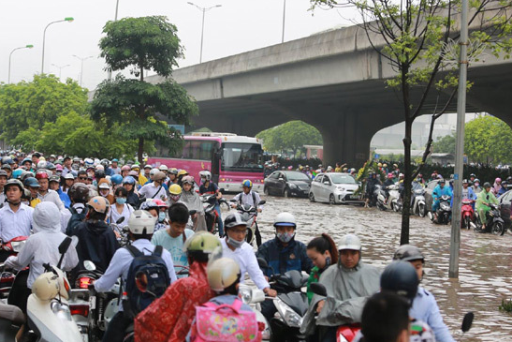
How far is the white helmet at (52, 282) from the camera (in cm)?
743.4
